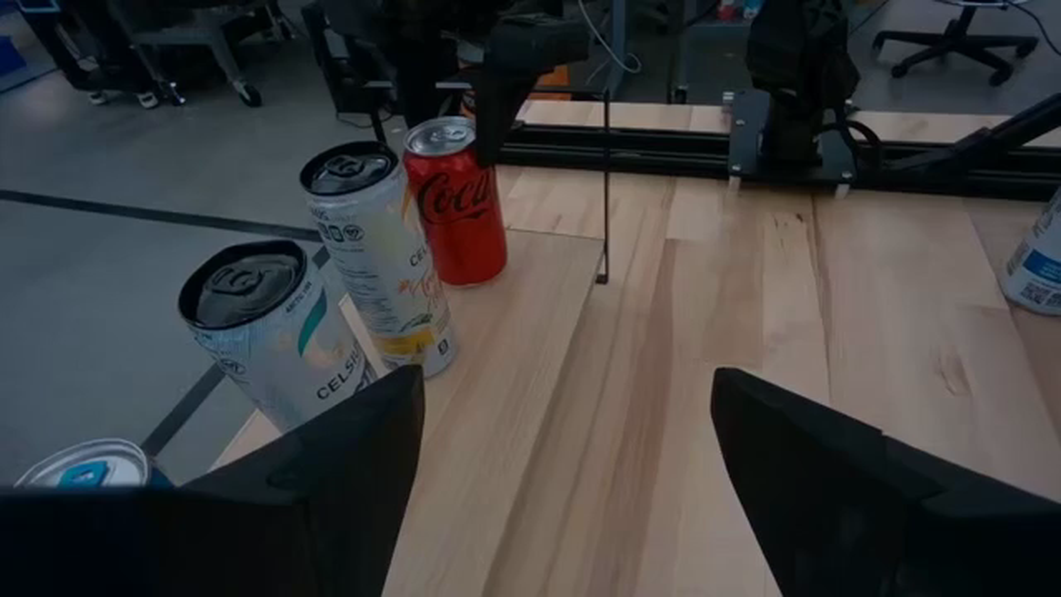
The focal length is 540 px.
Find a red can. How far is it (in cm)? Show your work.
Position in the image: (451, 184)
Edges: (432, 120), (485, 280)
Size in pixels = sqrt((485 - 432)^2 + (280 - 120)^2) = 169 px
Real size ≈ 12.6 cm
Distance = focal length * real size / size in pixels = 540 * 12.6 / 169 = 40.3 cm
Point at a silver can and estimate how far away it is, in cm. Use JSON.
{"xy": [101, 463], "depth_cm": 19.3}
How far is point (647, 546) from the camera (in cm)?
32.4
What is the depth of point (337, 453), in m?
0.067
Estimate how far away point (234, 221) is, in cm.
234.3
